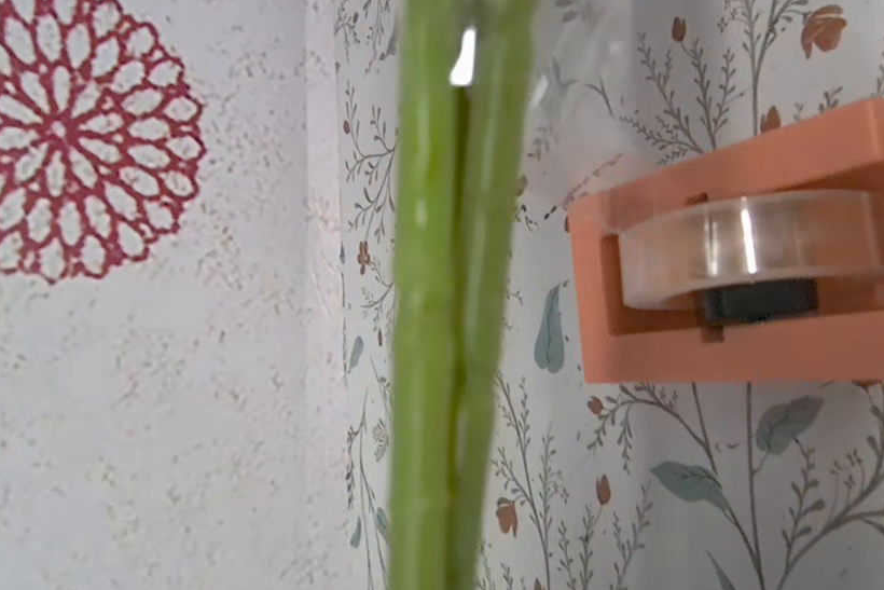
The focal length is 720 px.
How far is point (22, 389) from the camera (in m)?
0.41
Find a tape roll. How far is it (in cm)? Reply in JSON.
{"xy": [758, 234], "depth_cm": 12.7}
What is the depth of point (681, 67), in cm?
22.1
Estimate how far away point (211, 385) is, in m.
0.45
